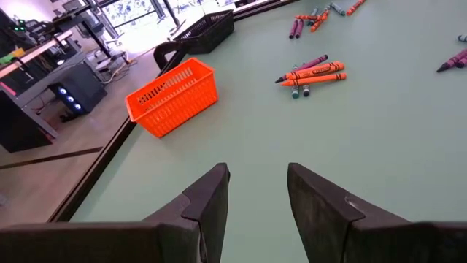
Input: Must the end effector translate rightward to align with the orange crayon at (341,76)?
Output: Yep.
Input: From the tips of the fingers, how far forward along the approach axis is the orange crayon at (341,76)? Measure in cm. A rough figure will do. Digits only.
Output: 25
